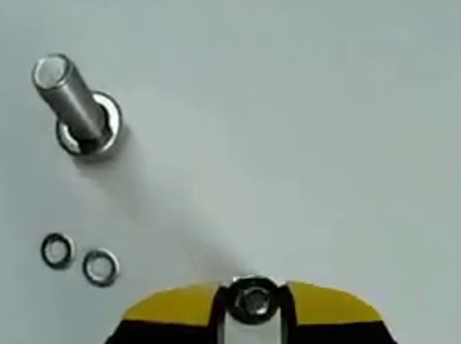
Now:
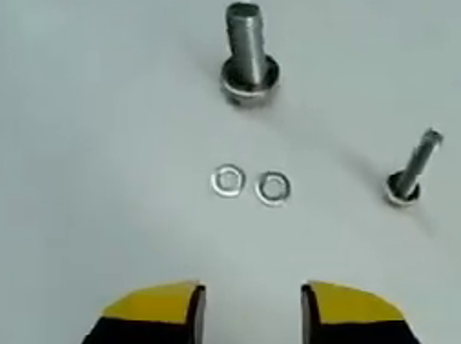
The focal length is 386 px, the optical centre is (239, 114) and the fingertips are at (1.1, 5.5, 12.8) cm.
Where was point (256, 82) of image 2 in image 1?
[93, 137]
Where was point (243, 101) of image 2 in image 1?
[81, 157]
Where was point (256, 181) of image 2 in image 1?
[82, 258]
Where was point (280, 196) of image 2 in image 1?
[106, 276]
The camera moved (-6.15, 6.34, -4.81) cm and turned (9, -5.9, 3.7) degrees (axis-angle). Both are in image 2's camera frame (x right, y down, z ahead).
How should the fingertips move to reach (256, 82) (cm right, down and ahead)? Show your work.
Same point in image 1: (93, 137)
Lens distortion: small
Corrected for the turn = (93, 137) rotated by (-9, 5.9, -3.7) degrees = (138, 205)
Shift in y = 205 - 82 = 123 px
Pixels from centre = 205 - 114 = 91 px
Depth = (focal length * move down - pixels from centre * move ahead) / shift = (386 * 6.34 - 91 * (-4.81)) / 123 = (2447.24 - (-437.71)) / 123 = 2884.95 / 123 = 23.5 cm
Right of the camera = (x - centre x) * depth / focal length = (256 - 239) * 23.5 / 386 = 1.0 cm
Down from the camera = (y - centre y) * depth / focal length = (82 - 114) * 23.5 / 386 = -1.9 cm
Offset = (right, down, depth) - fingertips = (1.0, -1.9, 23.5) - (1.1, 5.5, 12.8) = (-0.1, -7.4, 10.7) cm
Between the fingers? no
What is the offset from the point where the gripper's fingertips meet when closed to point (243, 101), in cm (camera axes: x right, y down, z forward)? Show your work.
Same point in image 1: (81, 157)
Lens distortion: large, but it has little effect on this depth
Corrected for the turn = (81, 157) rotated by (-9, 5.9, -3.7) degrees = (127, 226)
Shift in y = 226 - 101 = 125 px
Pixels from centre = 226 - 114 = 112 px
Depth = (focal length * move down - pixels from centre * move ahead) / shift = (386 * 6.34 - 112 * (-4.81)) / 125 = (2447.24 - (-538.72)) / 125 = 2985.96 / 125 = 23.9 cm
Right of the camera = (x - centre x) * depth / focal length = (243 - 239) * 23.9 / 386 = 0.2 cm
Down from the camera = (y - centre y) * depth / focal length = (101 - 114) * 23.9 / 386 = -0.8 cm
Offset = (right, down, depth) - fingertips = (0.2, -0.8, 23.9) - (1.1, 5.5, 12.8) = (-0.9, -6.3, 11.1) cm
Between the fingers? no
